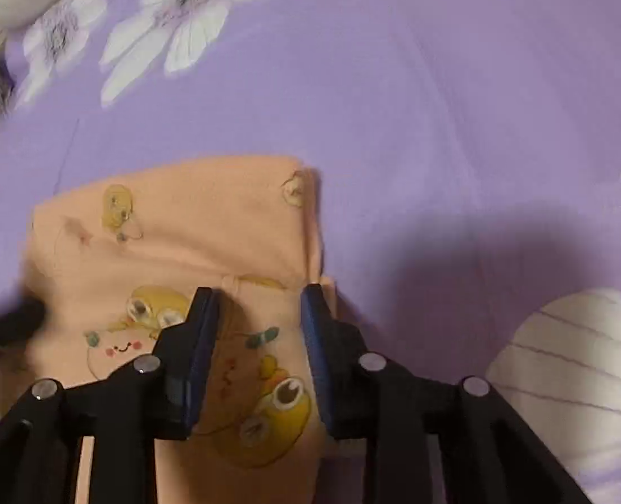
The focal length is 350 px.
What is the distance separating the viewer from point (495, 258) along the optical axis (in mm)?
110

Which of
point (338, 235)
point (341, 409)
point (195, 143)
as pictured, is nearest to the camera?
point (341, 409)

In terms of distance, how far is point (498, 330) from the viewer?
10.1 centimetres

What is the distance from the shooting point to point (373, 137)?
0.15 m

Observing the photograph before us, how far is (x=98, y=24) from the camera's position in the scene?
337 millimetres

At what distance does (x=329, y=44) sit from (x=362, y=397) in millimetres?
186

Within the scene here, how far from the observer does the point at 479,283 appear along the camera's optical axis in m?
0.11

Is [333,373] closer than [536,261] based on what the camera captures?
Yes

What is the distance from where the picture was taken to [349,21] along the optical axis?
18.1 cm

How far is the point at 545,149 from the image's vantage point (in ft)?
0.37

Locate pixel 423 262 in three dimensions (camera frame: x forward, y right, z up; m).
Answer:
(0.120, 0.040, -0.004)

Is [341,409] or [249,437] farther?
[249,437]

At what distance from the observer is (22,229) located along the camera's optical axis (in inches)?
9.59

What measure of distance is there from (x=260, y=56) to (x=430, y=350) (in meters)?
0.20

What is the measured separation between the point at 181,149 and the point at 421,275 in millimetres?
154

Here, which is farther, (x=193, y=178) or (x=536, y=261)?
(x=193, y=178)

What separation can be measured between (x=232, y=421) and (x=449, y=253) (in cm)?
9.7

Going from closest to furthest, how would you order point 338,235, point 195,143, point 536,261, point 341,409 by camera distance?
1. point 341,409
2. point 536,261
3. point 338,235
4. point 195,143

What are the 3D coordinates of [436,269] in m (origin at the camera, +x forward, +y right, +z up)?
(0.117, 0.045, -0.007)

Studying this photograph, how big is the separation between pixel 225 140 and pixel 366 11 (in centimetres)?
12.5

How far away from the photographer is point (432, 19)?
15.8cm

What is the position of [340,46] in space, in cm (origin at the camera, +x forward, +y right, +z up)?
(17.4, 2.1, 11.7)

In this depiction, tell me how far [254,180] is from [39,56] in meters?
0.59
